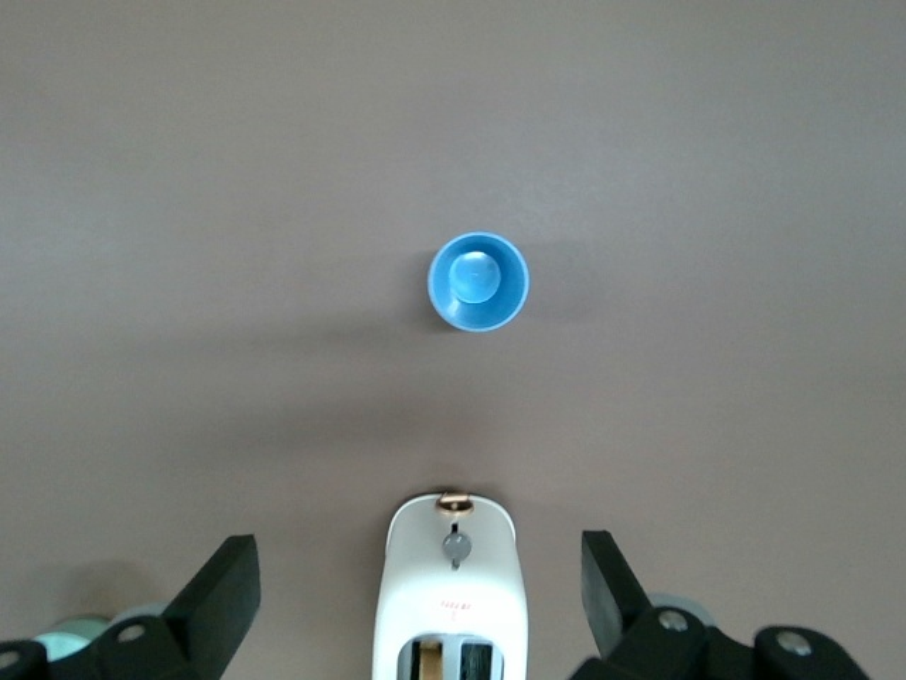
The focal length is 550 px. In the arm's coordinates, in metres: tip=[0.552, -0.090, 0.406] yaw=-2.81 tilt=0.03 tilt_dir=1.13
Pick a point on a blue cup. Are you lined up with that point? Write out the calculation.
Blue cup: at (479, 272)
Going straight down, the gripper lands at: (451, 343)
Error right in the picture ≈ 0.029 m
Error up in the picture ≈ 0.074 m
Picture right, in the arm's axes = (cos(yaw), sin(yaw)) = (cos(-2.81), sin(-2.81)) = (-0.946, -0.326)
Picture up, in the arm's axes = (-sin(yaw), cos(yaw)) = (0.326, -0.946)
Move = error right × picture right + error up × picture up = 0.029 × (-0.946, -0.326) + 0.074 × (0.326, -0.946) = (-0.003, -0.079) m
New position = tip + move = (0.552, -0.090) + (-0.003, -0.079) = (0.549, -0.169) m
Length of the move = √((-0.003)² + (-0.079)²) = 0.079 m
Lined up (within 0.02 m)? 0.079 ≥ 0.02, so no
